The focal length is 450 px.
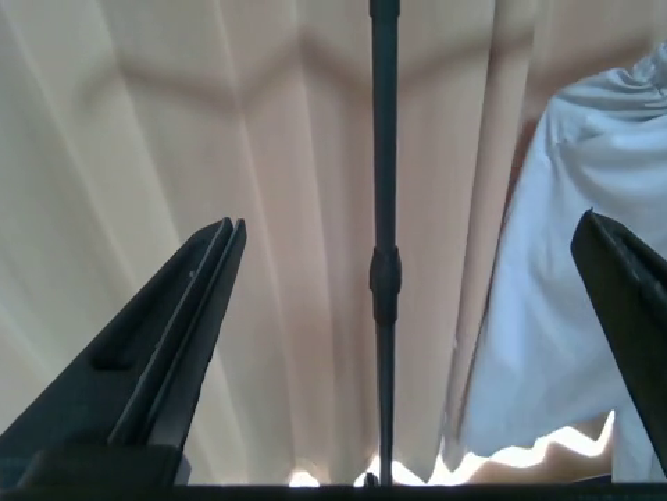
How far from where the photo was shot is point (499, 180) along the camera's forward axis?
57.2cm

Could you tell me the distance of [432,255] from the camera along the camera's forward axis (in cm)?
66.9

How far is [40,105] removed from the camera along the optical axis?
522 millimetres

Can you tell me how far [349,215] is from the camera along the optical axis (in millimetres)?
631

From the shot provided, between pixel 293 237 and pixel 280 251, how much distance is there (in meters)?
0.043

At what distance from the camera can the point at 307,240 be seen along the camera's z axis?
2.085ft

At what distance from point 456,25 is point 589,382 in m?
0.504

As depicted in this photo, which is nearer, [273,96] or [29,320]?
[273,96]

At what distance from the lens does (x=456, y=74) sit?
1.643ft

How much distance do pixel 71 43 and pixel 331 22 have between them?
0.254m

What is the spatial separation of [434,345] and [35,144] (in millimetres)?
634

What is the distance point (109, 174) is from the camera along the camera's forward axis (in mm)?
557

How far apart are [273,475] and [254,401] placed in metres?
0.289

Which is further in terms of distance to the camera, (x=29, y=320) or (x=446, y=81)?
(x=29, y=320)

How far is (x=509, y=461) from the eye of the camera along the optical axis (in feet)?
3.454

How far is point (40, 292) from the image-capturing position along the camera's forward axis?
2.147 ft

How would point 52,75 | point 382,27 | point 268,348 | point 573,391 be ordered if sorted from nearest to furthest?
point 382,27, point 52,75, point 573,391, point 268,348

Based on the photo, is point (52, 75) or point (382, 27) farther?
point (52, 75)

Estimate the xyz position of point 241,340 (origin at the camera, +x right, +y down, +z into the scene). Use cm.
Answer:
(-14.7, 14.2, 73.4)

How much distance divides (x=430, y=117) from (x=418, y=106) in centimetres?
1.9

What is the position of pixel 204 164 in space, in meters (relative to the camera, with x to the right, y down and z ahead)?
(-0.153, -0.102, 0.556)

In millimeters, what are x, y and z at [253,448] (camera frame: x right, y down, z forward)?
(-161, 398, 923)

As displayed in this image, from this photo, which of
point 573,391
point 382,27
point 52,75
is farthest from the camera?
point 573,391
